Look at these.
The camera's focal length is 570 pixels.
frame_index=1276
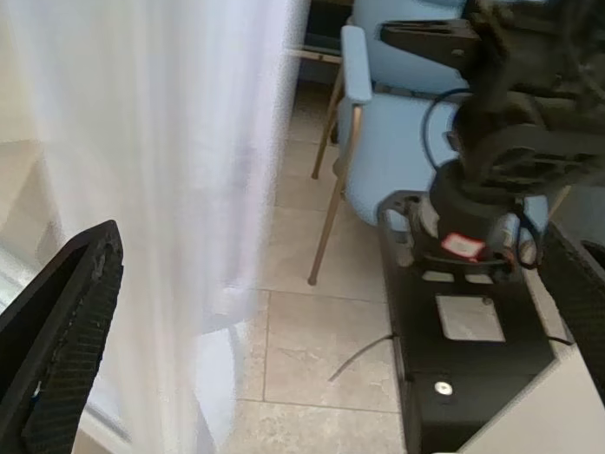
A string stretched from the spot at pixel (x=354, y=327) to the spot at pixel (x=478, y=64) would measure 118 cm.
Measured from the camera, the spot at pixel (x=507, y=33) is 44 cm away.
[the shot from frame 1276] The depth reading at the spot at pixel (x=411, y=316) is 54 cm.
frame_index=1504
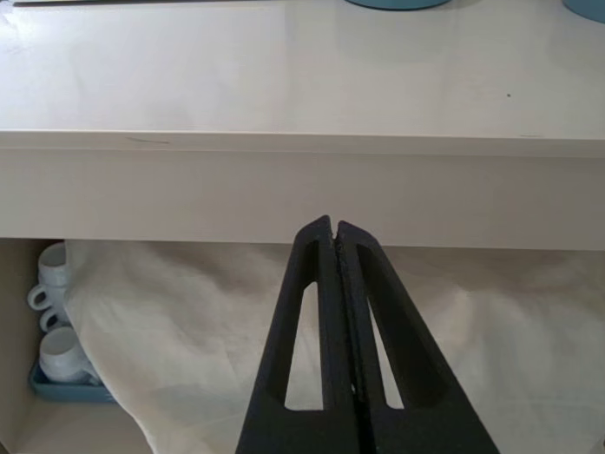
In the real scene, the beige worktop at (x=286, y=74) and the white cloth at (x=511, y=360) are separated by 44 cm, point to point.
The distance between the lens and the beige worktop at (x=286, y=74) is 45 cm.
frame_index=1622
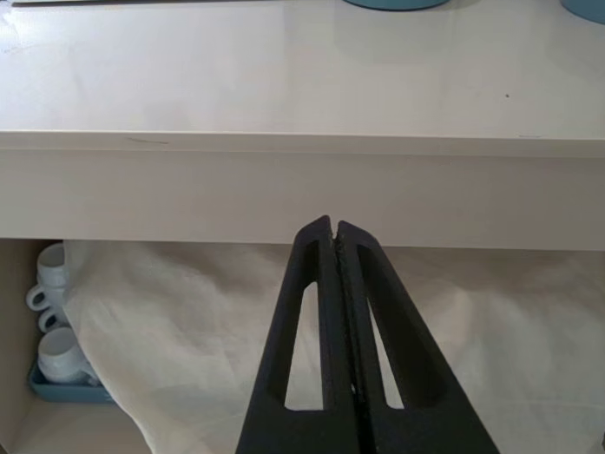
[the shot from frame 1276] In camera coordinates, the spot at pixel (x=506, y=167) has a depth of 51 cm.
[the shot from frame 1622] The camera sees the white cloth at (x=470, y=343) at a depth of 65 cm.
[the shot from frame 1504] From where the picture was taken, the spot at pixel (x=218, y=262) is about 71 cm away.
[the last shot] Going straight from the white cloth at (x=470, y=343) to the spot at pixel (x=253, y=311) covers 26 cm.
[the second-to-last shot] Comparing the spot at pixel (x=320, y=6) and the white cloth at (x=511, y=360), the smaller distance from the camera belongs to the spot at pixel (x=320, y=6).
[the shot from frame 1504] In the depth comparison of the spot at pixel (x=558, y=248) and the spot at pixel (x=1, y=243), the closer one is the spot at pixel (x=558, y=248).
